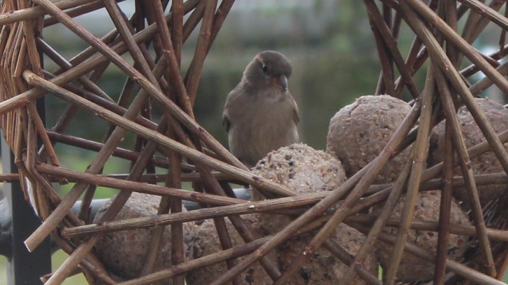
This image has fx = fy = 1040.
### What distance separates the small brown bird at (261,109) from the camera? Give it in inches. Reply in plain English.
The small brown bird at (261,109) lies at roughly 32.6 inches from the camera.

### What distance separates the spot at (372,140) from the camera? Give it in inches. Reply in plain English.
The spot at (372,140) lies at roughly 22.8 inches from the camera.

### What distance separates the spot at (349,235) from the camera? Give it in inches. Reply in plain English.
The spot at (349,235) lies at roughly 22.1 inches from the camera.

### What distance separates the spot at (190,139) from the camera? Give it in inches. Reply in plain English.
The spot at (190,139) lies at roughly 21.2 inches from the camera.

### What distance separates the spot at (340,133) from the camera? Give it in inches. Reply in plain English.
The spot at (340,133) lies at roughly 23.2 inches from the camera.

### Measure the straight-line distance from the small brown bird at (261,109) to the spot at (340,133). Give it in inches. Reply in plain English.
The distance separating the small brown bird at (261,109) and the spot at (340,133) is roughly 9.7 inches.

